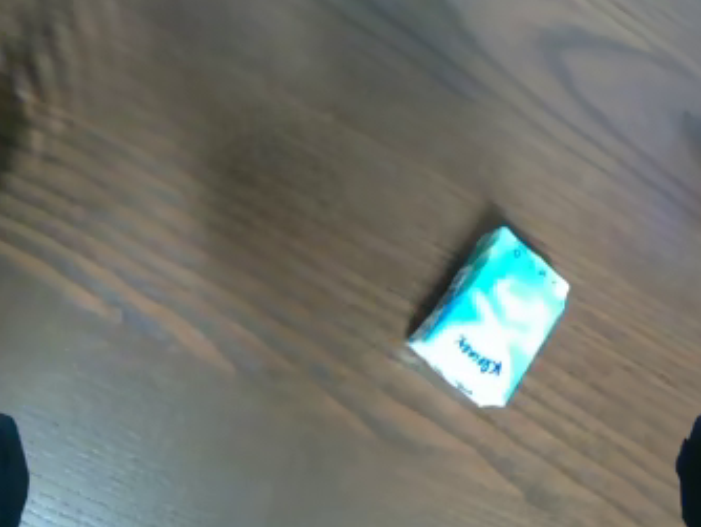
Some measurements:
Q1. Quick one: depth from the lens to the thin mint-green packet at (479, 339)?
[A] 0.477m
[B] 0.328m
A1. [B]

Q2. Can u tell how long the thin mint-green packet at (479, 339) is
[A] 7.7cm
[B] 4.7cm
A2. [A]

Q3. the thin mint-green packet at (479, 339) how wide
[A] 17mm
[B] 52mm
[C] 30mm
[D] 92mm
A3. [B]

